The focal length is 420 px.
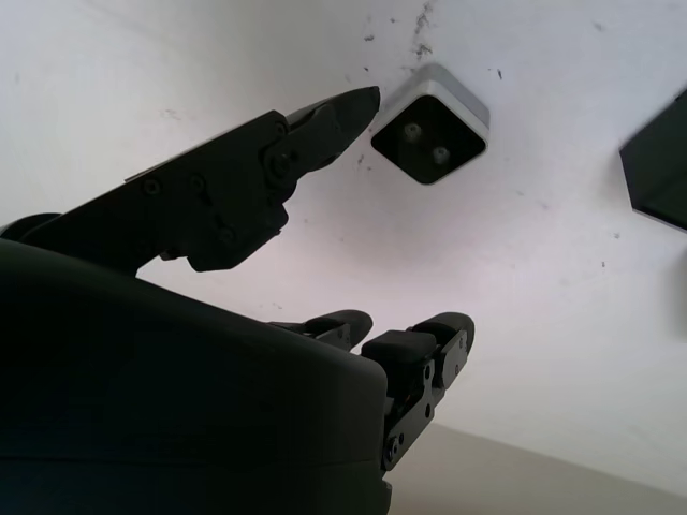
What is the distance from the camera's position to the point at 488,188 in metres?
0.236

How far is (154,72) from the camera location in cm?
22.3

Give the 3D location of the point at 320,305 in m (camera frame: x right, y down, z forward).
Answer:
(-0.032, 0.046, 0.414)

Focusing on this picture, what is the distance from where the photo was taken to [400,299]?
0.370m

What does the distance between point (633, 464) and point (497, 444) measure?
0.657 ft

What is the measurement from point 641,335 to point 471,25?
28.5cm

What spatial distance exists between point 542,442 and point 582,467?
0.144 m

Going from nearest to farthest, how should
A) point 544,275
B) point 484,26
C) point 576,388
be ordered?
point 484,26
point 544,275
point 576,388

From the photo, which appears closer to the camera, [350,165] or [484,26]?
[484,26]

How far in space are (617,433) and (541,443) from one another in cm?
15.0

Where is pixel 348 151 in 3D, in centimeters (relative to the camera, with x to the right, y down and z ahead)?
(-0.3, -6.0, 23.9)

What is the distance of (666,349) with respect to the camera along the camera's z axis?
0.336m

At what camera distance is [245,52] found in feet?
0.659

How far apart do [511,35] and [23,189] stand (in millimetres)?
383

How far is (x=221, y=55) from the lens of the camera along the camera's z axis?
0.205m

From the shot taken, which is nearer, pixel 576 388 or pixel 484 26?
pixel 484 26

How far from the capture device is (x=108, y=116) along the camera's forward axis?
10.13 inches

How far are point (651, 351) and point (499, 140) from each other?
25.7cm

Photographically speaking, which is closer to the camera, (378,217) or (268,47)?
(268,47)

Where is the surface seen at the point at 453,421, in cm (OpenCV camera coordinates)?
(16.0, 26.0, 67.1)

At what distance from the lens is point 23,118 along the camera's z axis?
275 millimetres

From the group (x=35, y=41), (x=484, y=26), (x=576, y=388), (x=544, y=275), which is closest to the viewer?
(x=484, y=26)

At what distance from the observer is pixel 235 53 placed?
203 mm
